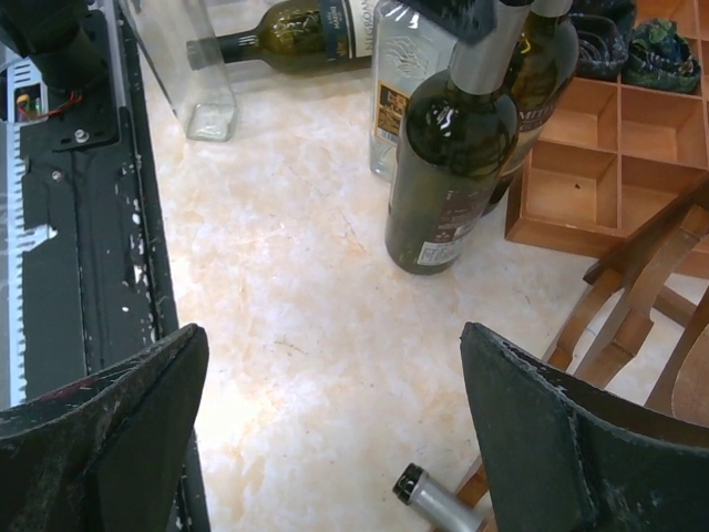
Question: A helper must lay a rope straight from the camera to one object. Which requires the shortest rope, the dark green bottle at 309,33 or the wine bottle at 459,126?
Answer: the wine bottle

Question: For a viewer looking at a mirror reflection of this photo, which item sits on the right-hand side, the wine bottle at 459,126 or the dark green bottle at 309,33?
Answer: the dark green bottle

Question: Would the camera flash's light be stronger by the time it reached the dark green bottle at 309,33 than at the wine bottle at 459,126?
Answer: no

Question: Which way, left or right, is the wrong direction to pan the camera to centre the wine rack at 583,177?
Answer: left

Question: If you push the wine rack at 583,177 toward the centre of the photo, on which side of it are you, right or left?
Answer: right

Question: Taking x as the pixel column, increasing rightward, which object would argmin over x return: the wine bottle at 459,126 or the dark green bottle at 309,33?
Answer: the dark green bottle

